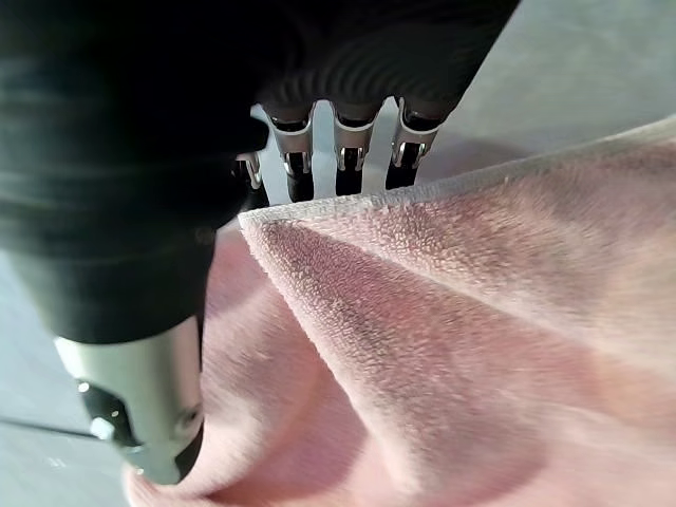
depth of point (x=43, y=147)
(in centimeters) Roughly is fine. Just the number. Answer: 5
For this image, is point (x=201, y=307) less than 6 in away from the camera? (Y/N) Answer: Y.
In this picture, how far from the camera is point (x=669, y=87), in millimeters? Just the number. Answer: 187
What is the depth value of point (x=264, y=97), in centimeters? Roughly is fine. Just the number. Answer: 7
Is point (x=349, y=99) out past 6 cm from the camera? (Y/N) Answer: Y.
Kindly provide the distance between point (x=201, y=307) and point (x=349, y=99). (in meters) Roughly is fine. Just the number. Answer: 0.07
